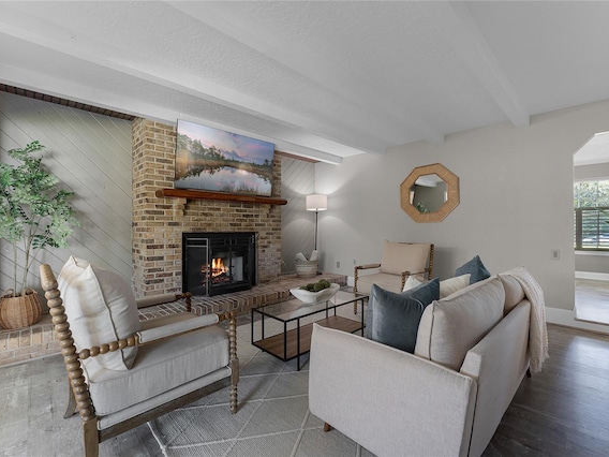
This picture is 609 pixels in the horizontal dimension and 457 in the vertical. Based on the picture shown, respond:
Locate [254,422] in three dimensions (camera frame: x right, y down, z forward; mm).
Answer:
(-292, 1157, 1710)

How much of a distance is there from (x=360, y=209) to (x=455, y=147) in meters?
1.84

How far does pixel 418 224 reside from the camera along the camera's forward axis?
4422 millimetres

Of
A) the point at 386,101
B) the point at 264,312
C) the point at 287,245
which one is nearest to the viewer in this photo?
the point at 264,312

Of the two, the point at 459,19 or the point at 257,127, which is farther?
the point at 257,127

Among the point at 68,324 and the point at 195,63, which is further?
the point at 195,63

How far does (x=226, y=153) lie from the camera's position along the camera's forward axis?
4017 millimetres

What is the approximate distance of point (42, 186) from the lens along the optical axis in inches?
114

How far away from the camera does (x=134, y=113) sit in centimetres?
322

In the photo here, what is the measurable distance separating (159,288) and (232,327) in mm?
2208

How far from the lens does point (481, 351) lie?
3.66ft

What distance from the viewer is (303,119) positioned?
11.4 feet

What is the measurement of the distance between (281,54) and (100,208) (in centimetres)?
287

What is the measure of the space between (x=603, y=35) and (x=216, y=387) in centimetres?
360

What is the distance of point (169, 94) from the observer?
2986mm

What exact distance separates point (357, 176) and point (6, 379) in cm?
489

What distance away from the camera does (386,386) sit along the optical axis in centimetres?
123

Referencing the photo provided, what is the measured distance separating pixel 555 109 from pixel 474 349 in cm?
361

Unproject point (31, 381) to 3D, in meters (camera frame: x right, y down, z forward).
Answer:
(-2.03, 1.14, 2.22)

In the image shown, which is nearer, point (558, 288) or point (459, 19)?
point (459, 19)

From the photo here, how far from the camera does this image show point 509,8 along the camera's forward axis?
1727 mm

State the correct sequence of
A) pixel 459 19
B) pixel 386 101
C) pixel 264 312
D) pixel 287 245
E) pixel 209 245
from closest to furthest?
1. pixel 459 19
2. pixel 264 312
3. pixel 386 101
4. pixel 209 245
5. pixel 287 245

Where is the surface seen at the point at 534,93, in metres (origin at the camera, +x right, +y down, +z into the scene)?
(2.41, -1.40, 2.83)
